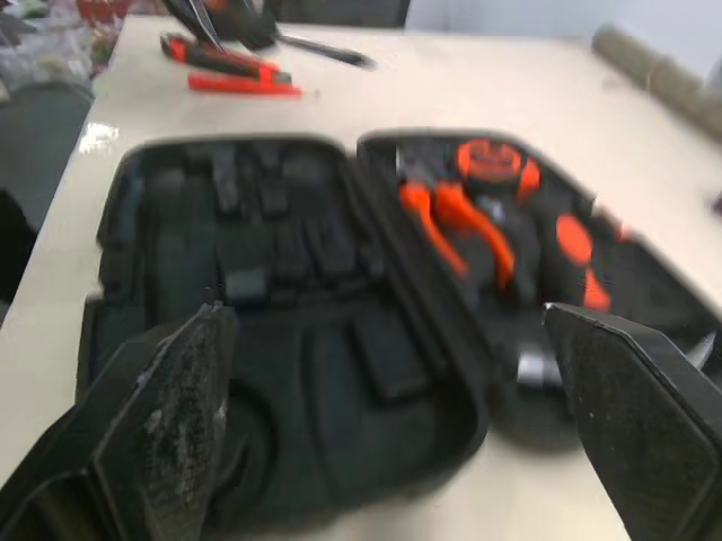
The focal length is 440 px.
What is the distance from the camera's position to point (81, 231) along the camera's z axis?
26.1cm

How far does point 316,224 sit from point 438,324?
97 mm

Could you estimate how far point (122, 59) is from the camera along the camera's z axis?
18.60 inches

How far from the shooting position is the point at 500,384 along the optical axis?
0.608 ft

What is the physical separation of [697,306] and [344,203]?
0.648 ft

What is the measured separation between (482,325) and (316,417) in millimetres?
85

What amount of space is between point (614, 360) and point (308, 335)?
0.142 meters

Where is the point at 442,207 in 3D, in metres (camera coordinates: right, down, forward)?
(0.052, -0.041, 0.281)

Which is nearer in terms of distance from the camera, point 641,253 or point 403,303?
point 403,303

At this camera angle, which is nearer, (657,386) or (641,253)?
(657,386)

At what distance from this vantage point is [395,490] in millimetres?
148

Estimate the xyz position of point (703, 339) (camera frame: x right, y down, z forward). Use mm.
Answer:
(168, 33, 214)

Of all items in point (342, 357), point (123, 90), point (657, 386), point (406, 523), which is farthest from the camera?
point (123, 90)

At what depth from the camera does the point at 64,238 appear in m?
0.256

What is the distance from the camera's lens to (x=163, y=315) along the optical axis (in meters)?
0.205

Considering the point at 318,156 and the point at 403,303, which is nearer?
the point at 403,303

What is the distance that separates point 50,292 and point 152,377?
208 millimetres

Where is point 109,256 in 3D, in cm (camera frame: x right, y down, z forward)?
(-11.9, -0.7, 21.0)

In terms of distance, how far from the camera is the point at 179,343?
0.235ft

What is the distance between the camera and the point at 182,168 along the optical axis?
0.298 meters

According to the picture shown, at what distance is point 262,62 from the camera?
458 millimetres

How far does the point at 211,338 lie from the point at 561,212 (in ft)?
0.815

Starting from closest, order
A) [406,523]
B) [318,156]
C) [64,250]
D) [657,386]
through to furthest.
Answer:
[657,386], [406,523], [64,250], [318,156]
